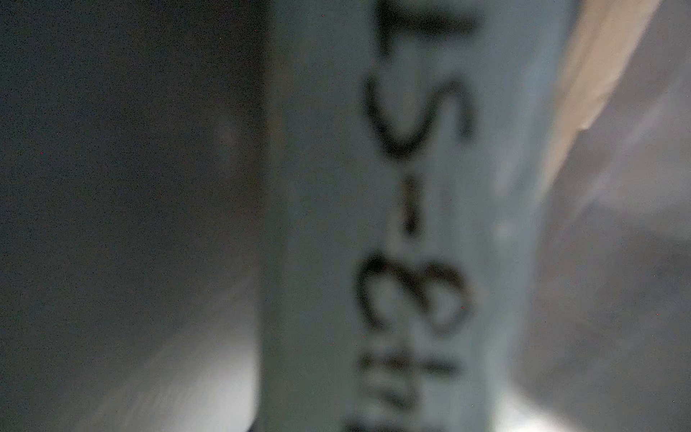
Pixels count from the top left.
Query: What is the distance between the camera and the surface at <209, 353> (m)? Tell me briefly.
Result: Roughly 0.039 m.
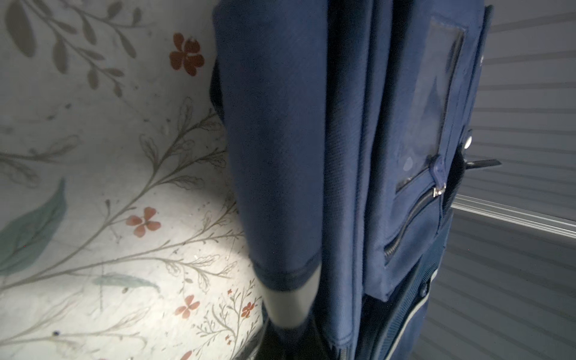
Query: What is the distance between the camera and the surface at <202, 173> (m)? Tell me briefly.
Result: Roughly 0.116 m.
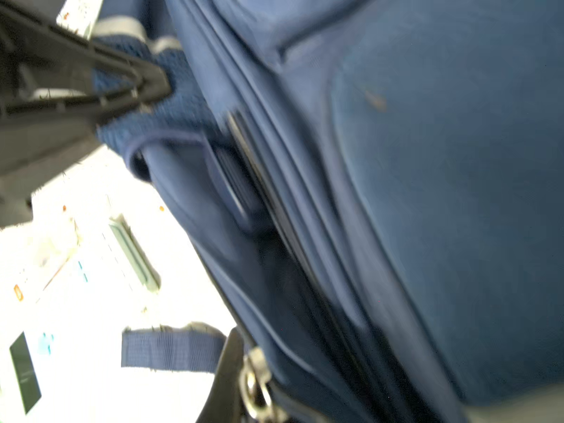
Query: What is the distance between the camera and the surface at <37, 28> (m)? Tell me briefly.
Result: Roughly 0.078 m.
